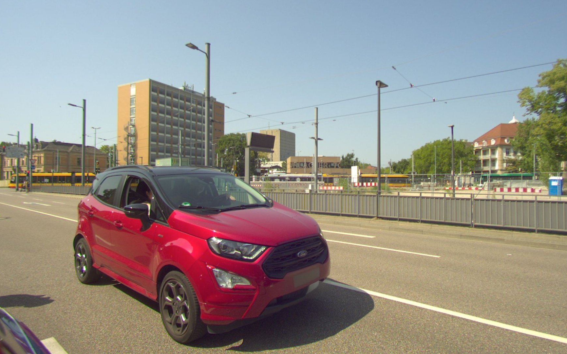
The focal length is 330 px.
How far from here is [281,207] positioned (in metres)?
3.94

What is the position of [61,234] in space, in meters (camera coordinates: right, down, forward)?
(-6.06, 1.53, 8.92)

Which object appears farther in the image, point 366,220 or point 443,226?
point 366,220

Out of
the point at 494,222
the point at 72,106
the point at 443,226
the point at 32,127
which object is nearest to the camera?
the point at 494,222

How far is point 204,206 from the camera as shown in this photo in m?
4.59

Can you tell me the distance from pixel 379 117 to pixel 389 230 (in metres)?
3.74

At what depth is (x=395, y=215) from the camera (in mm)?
10666

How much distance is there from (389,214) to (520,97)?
5413 cm

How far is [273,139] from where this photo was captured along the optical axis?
16.7 m

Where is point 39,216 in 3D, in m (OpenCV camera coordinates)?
(-10.08, 1.58, 13.52)

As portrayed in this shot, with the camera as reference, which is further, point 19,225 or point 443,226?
point 19,225

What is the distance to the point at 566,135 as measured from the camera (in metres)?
47.9

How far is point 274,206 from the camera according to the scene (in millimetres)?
3955

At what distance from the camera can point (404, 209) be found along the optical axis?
10.5 metres

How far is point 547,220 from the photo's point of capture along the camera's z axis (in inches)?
321

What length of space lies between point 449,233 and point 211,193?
7.09m

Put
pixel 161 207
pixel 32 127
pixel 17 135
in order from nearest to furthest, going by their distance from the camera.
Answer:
pixel 161 207 → pixel 32 127 → pixel 17 135

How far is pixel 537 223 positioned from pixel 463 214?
65.1 inches

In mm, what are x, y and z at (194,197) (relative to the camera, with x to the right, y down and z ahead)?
(-1234, 278, 4556)

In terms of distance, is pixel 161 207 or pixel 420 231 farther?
pixel 420 231

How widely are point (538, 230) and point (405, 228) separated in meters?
3.25

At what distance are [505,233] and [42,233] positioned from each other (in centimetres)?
1246

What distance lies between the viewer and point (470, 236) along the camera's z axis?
8728 millimetres
